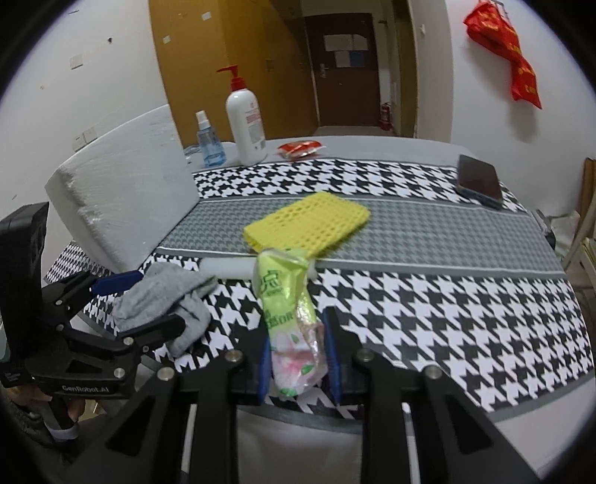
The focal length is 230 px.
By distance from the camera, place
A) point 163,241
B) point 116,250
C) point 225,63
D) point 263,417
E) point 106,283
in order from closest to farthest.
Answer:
point 263,417 → point 106,283 → point 116,250 → point 163,241 → point 225,63

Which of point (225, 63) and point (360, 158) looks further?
point (225, 63)

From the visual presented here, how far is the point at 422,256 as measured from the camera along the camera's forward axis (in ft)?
0.605

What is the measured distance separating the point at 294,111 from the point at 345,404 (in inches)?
108.51

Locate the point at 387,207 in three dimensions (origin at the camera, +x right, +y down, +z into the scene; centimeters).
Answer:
(10.2, -5.3, 24.4)

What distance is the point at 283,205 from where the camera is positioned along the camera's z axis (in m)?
0.277

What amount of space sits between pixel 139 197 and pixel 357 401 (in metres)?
0.284

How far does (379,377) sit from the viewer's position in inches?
2.59

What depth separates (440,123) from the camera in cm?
104.1

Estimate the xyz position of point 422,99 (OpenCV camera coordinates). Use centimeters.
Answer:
(97.8, -121.5, 130.3)

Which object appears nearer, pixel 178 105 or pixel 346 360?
pixel 346 360

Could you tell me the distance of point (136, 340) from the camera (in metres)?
0.110

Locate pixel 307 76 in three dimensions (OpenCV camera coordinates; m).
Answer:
(0.131, -2.582, 2.594)

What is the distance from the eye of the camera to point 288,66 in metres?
1.878

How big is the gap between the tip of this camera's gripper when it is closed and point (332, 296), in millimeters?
49

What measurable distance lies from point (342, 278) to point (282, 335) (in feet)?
0.322

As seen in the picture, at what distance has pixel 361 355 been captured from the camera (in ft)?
0.258

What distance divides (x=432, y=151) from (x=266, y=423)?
19.23 inches

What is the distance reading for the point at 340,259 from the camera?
19.7 centimetres

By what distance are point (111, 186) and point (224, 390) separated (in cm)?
24.2

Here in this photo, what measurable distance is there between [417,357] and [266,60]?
2182 mm

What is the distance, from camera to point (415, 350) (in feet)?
0.418

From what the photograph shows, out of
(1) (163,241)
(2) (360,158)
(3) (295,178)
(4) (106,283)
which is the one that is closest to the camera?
(4) (106,283)

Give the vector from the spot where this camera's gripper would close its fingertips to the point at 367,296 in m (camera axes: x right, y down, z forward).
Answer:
(0.052, -0.004, 0.037)

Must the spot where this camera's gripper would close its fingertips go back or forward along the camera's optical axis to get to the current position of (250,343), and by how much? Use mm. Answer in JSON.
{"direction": "back", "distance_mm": 41}

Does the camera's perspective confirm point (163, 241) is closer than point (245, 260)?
No

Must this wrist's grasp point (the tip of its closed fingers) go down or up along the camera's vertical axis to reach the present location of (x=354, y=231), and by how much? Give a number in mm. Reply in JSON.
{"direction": "up", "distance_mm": 58}
